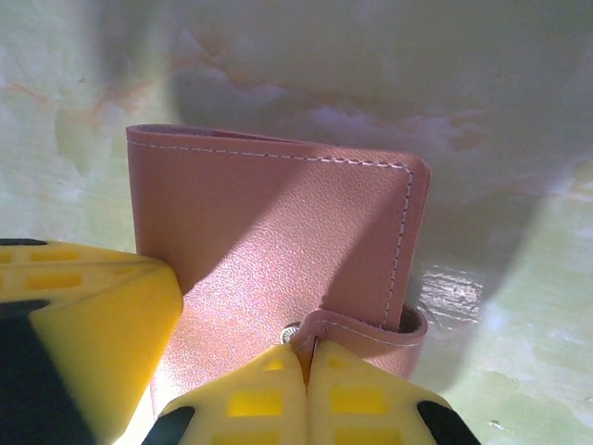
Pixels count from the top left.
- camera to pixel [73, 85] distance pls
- I'd say 106mm.
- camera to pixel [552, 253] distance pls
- I'd say 90mm.
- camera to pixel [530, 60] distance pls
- I'd say 77mm.
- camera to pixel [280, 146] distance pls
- I'd say 80mm.
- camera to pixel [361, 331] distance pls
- I'd say 90mm.
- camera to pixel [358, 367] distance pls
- I'd say 77mm.
